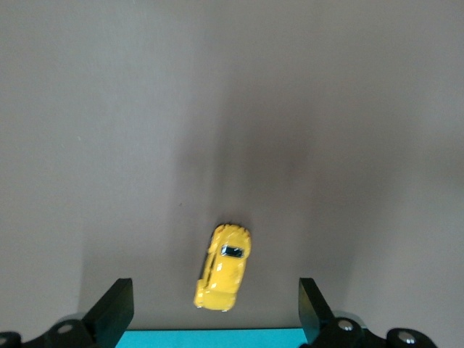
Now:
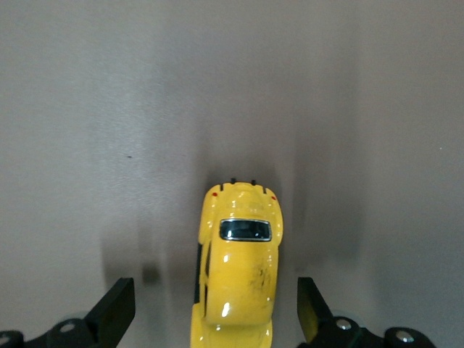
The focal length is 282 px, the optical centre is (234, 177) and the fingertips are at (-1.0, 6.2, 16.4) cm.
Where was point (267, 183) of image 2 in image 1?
[247, 225]
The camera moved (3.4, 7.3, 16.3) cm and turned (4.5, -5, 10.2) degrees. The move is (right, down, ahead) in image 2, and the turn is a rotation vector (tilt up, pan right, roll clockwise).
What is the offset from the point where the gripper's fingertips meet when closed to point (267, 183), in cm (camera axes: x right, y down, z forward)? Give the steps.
In image 1: (247, 225)
Lens distortion: small
Corrected for the turn = (247, 225) rotated by (-4.5, 5, -10.2) degrees = (283, 243)
Disparity in y = 243 - 183 = 60 px
Pixels from centre = 243 - 177 = 66 px
Depth = (focal length * move down - pixels from centre * move ahead) / disparity = (282 * 7.3 - 66 * 16.3) / 60 = (2058.6 - 1075.8) / 60 = 982.8 / 60 = 16.4 cm
Right of the camera = (x - centre x) * depth / focal length = (267 - 234) * 16.4 / 282 = 1.9 cm
Down from the camera = (y - centre y) * depth / focal length = (183 - 177) * 16.4 / 282 = 0.3 cm
Offset = (right, down, depth) - fingertips = (1.9, 0.3, 16.4) - (-1.0, 6.2, 16.4) = (2.9, -5.9, 0.0) cm
Would the fingertips close on that exact spot? no
